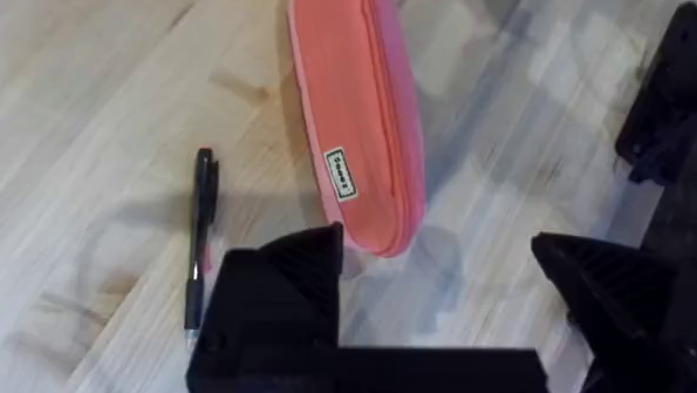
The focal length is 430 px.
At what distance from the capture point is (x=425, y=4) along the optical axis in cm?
37.0

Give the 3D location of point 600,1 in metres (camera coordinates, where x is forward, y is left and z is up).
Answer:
(0.419, -0.246, 0.190)

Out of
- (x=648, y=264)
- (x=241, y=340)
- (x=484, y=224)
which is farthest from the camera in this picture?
(x=484, y=224)

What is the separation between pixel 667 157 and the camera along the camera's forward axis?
1.311 ft

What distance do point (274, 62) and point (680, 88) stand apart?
36.9 cm

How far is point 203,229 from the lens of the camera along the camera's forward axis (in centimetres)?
29.9

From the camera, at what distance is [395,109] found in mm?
243

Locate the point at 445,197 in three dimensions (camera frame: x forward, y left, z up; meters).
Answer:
(0.356, -0.081, -0.001)

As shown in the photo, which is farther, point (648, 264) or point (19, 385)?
point (19, 385)

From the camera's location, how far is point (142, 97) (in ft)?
0.998

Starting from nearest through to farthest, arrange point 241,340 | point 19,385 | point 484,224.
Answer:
point 241,340 → point 19,385 → point 484,224

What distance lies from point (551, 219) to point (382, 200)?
20.3 cm

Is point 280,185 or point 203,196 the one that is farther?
point 280,185

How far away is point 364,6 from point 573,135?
25.5 cm

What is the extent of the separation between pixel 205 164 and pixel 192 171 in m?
0.013

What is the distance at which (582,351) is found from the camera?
37.8 centimetres

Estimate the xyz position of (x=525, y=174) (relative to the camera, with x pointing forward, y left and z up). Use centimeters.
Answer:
(37.8, -15.6, 2.0)

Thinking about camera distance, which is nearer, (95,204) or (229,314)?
(229,314)

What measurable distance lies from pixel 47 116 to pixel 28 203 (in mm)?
60

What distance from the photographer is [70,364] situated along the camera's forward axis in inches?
10.89

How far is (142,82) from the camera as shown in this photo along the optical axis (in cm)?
30.5

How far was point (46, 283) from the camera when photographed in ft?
0.909

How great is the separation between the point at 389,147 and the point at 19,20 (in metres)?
0.268
